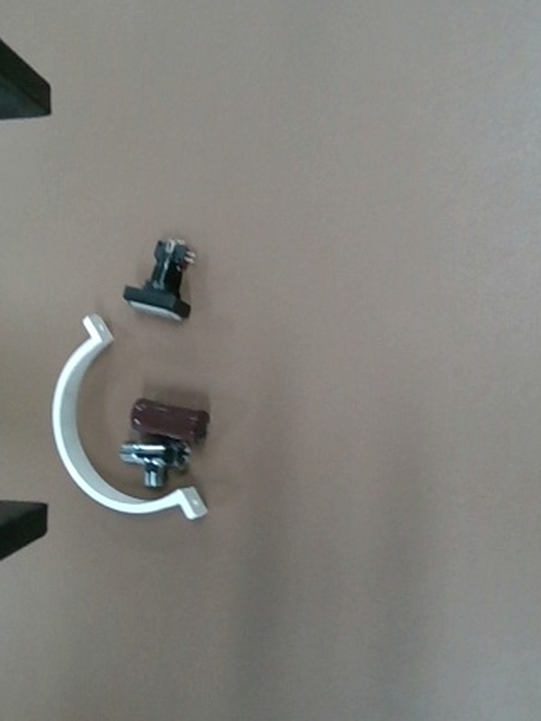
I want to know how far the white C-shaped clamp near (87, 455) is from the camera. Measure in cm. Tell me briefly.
Roughly 59.1 centimetres from the viewpoint.
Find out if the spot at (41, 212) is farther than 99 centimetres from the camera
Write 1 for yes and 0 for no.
0
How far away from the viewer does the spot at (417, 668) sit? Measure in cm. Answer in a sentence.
It's about 49.5 centimetres away.
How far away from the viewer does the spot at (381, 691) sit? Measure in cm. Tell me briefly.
Roughly 50.4 centimetres from the viewpoint.
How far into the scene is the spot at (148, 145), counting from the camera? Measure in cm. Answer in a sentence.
The camera is 57.5 centimetres from the spot at (148, 145).
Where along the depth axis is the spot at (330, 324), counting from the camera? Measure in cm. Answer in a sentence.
The depth is 52.0 centimetres.
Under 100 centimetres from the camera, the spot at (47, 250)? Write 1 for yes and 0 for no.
1
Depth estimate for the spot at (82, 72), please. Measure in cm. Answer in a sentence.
It's 59.7 centimetres away.
